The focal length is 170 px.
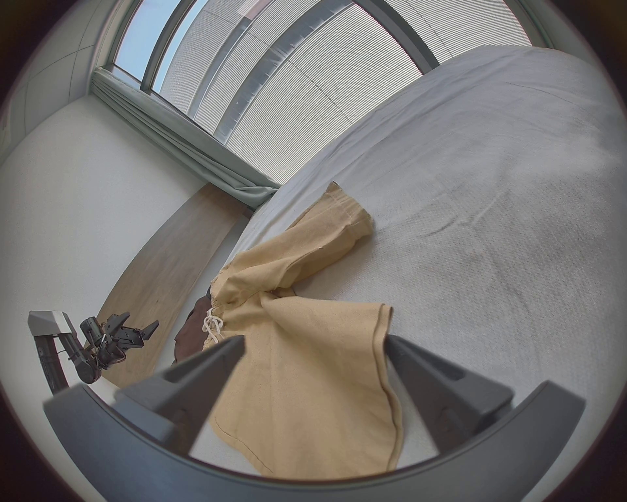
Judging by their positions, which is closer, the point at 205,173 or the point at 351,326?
the point at 351,326

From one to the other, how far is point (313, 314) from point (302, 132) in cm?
117.9

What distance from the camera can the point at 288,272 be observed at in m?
0.187

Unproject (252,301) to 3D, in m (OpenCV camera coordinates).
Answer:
(-0.103, 0.085, 0.271)

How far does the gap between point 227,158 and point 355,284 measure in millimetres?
1304

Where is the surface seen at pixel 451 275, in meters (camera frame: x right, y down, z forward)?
(0.093, 0.016, 0.094)

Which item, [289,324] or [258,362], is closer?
[289,324]

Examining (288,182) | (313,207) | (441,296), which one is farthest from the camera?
(288,182)

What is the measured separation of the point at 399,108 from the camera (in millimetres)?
396

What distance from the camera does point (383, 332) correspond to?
0.274ft

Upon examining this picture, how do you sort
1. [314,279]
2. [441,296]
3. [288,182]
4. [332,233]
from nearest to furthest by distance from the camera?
[441,296], [314,279], [332,233], [288,182]

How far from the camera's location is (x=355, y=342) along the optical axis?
88 mm

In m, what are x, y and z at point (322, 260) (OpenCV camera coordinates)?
(0.010, 0.010, 0.187)

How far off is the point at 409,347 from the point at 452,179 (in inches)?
6.26

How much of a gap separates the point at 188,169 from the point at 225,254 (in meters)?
0.824

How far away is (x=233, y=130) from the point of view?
963 mm

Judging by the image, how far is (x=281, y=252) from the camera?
29.7cm

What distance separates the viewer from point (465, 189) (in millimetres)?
113

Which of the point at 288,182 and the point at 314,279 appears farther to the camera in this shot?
the point at 288,182

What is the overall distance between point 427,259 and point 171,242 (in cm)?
121.6

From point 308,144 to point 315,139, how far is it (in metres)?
0.064

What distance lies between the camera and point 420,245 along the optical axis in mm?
126

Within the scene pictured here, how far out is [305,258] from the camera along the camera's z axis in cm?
17.6
